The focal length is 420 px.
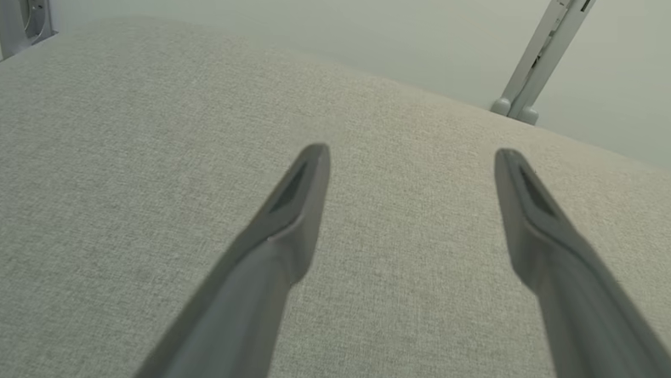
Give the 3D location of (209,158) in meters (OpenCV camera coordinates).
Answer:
(-0.090, -0.023, 0.319)

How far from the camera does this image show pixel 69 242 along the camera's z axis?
25.4 cm

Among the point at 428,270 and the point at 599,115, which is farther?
the point at 599,115

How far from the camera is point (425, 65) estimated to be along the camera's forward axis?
0.831 meters

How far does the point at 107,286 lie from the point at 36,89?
20.3cm

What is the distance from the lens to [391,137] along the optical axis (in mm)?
385

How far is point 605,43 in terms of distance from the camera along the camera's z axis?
2.397 ft

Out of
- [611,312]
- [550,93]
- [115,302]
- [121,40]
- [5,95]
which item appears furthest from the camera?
[550,93]

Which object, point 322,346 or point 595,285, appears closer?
point 595,285

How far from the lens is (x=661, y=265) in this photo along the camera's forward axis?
0.333m

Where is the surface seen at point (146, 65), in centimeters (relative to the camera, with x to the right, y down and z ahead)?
(-17.2, -11.4, 39.7)

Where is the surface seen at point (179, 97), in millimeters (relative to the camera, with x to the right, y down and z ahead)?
(-132, -79, 367)

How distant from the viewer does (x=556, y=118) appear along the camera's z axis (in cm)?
85.7

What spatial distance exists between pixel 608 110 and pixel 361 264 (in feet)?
2.696

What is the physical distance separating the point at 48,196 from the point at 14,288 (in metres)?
0.062

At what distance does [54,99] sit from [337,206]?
9.18 inches

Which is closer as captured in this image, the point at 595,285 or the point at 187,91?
the point at 595,285

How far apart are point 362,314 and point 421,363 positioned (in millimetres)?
43

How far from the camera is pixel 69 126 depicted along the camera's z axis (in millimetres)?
319

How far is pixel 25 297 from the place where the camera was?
23.0cm

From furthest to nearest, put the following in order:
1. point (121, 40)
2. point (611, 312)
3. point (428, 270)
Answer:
point (121, 40), point (428, 270), point (611, 312)

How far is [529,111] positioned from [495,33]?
0.661 feet

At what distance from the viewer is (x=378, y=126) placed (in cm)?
39.4
